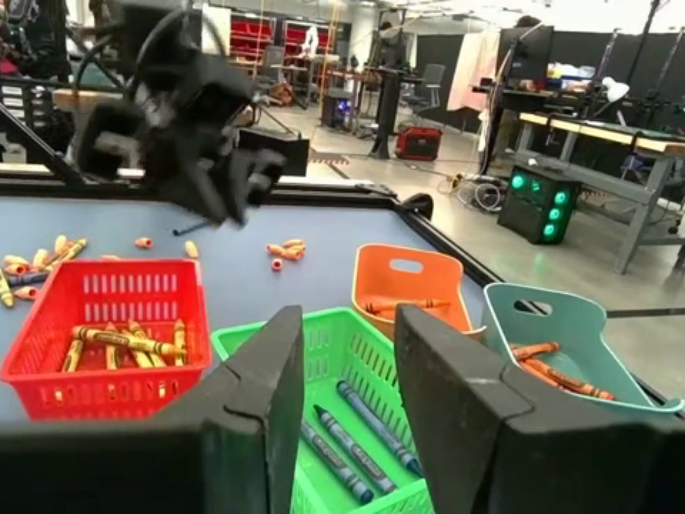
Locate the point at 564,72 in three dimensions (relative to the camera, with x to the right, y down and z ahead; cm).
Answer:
(209.0, -175.2, 455.8)

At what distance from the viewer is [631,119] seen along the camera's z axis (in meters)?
3.65

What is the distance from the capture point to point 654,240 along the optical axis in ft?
11.71

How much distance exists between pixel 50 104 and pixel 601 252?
3869 millimetres

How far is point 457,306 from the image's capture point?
435 millimetres

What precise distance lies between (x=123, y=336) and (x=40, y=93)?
193.8cm

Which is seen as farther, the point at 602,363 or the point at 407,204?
the point at 407,204

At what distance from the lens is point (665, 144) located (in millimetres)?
3065

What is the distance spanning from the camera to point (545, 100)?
12.353 feet

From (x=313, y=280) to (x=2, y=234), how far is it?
373 millimetres

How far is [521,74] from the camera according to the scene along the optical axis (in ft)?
14.43

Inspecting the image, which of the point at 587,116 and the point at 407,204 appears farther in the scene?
the point at 587,116

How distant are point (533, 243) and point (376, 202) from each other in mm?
3316

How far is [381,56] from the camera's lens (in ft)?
16.30

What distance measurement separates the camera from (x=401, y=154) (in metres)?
5.38

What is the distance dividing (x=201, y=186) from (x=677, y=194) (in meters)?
4.25

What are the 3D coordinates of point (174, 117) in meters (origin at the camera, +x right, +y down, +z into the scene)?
(-0.128, -0.106, 0.342)

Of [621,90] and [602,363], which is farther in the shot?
[621,90]

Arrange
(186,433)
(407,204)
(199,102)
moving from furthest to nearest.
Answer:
(407,204) > (199,102) > (186,433)

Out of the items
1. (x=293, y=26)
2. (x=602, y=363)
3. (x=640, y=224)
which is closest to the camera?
(x=602, y=363)

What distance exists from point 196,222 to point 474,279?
377 mm

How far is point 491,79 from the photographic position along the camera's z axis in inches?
178.54

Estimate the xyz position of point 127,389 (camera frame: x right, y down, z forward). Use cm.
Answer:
(-12.3, 7.5, 25.4)
